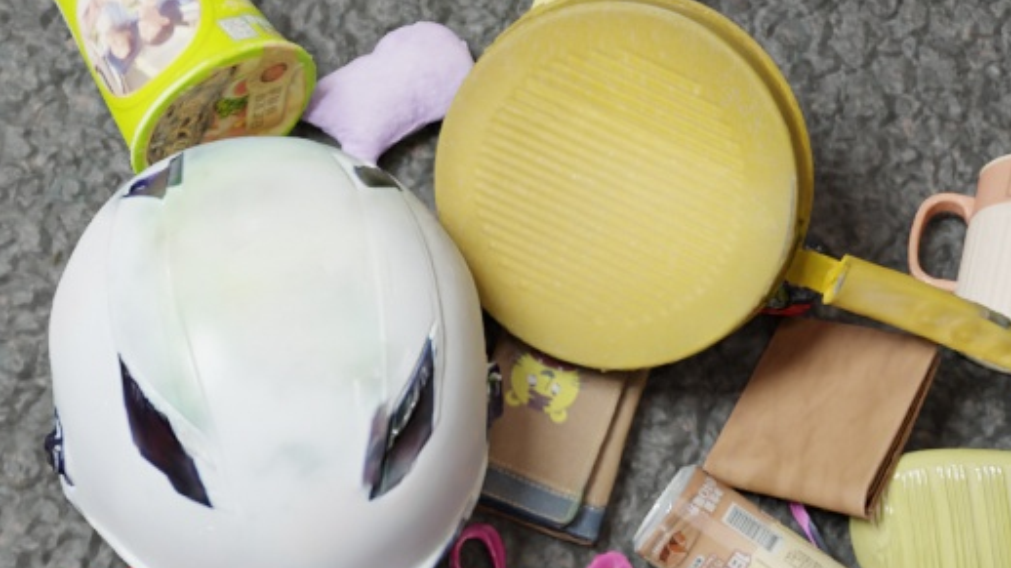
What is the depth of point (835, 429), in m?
0.974
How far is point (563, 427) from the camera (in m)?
0.961
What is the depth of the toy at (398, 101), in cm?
101.3
